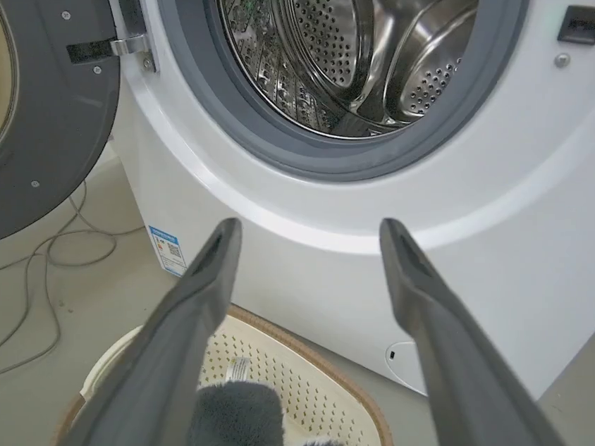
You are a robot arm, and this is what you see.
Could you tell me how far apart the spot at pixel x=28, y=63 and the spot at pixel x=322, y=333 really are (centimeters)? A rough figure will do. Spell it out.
Forty-seven centimetres.

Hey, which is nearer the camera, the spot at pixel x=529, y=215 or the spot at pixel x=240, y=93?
The spot at pixel x=529, y=215.

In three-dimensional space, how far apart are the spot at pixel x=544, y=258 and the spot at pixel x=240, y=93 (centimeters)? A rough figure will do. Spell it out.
Thirty-seven centimetres.

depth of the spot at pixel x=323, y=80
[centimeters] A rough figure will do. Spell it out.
Seventy centimetres.

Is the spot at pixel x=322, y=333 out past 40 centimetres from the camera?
Yes.

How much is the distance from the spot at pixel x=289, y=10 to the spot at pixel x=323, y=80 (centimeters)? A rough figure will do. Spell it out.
Fourteen centimetres.

